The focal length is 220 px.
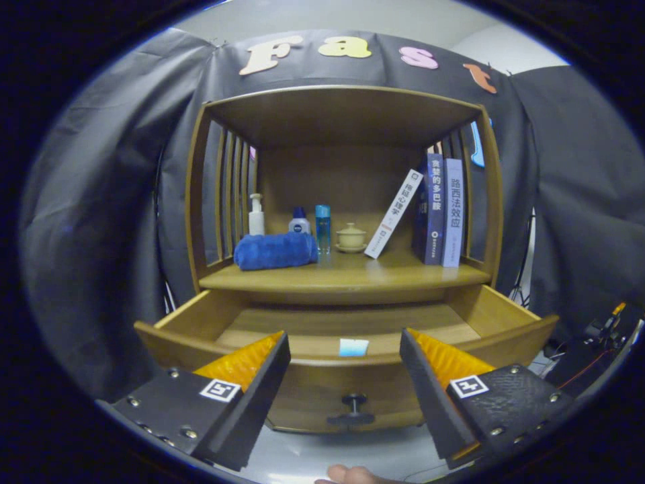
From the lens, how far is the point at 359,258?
1.669 ft

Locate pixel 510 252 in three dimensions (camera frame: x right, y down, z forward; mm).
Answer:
(854, 44, 732)

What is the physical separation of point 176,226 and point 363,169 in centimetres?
66.1

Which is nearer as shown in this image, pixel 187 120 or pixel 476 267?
pixel 476 267

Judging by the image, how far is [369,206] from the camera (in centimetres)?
64.9

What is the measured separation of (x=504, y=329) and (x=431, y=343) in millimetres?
274

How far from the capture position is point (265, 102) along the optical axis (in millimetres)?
342

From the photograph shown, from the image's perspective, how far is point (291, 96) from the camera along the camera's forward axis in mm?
327

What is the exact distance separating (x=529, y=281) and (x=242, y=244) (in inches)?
54.74

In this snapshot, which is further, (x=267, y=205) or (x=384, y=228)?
(x=267, y=205)

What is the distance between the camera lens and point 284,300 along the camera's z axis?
1.611 ft

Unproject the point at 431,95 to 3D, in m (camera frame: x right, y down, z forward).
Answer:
(0.194, -0.327, 0.287)

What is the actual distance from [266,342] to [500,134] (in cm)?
114.0

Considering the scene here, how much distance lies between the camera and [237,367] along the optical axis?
0.088 meters

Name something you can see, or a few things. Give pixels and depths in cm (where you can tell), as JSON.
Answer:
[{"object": "dark knob", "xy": [353, 403]}, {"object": "rolled blue towel", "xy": [275, 250], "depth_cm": 42.3}, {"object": "lidded cup", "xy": [351, 237], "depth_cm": 55.9}, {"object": "wooden drawer", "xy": [193, 339]}, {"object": "white pump bottle", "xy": [256, 215], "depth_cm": 56.9}, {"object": "small white-capped bottle", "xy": [299, 220], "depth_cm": 60.2}]

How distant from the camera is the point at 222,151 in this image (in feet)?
1.354

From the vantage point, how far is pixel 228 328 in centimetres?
37.7
